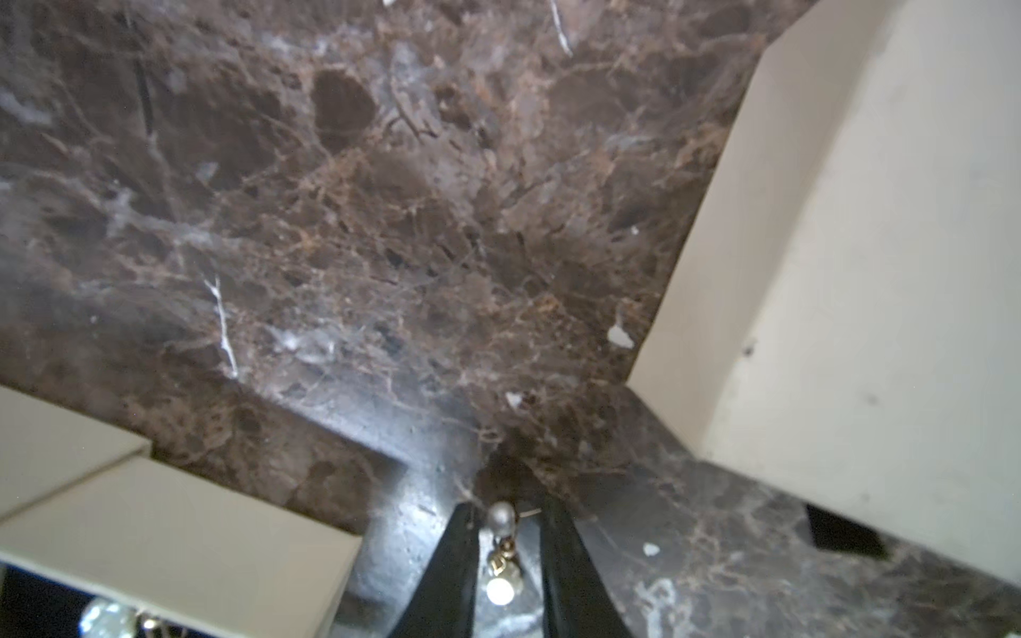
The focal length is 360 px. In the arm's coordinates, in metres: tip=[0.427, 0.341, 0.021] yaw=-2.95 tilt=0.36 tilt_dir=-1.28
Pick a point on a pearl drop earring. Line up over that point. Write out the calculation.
Pearl drop earring: at (501, 519)
Spot straight below the gripper: (511, 521)
Gap right in the picture ≈ -0.003 m
Gap up in the picture ≈ 0.002 m
Picture right, in the arm's axes = (cos(yaw), sin(yaw)) = (cos(-2.95), sin(-2.95)) = (-0.982, -0.190)
Picture up, in the arm's axes = (-sin(yaw), cos(yaw)) = (0.190, -0.982)
Move = gap right * picture right + gap up * picture up = -0.003 * (-0.982, -0.190) + 0.002 * (0.190, -0.982) = (0.003, -0.001) m
Goal = tip + move = (0.427, 0.341) + (0.003, -0.001) = (0.430, 0.340) m
Distance to move = sqrt(0.003^2 + (-0.001)^2) = 0.003 m
Lined up already (within 0.02 m)? 0.003 < 0.02, so yes
